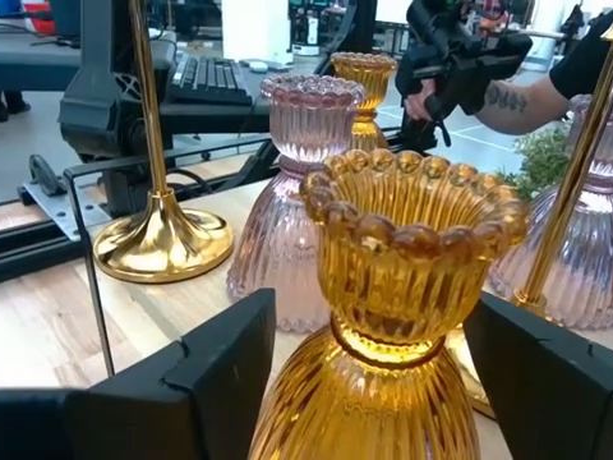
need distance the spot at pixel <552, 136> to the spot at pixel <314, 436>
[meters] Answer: About 0.351 m.
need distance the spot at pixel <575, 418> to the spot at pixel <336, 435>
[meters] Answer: About 0.048 m.
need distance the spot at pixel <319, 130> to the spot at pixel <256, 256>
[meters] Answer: About 0.058 m.
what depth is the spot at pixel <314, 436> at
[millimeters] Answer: I'd say 92 mm.
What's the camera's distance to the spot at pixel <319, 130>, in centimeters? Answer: It's roughly 14.7 cm from the lens.
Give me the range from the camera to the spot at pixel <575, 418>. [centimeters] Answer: Roughly 6.2 cm from the viewpoint.
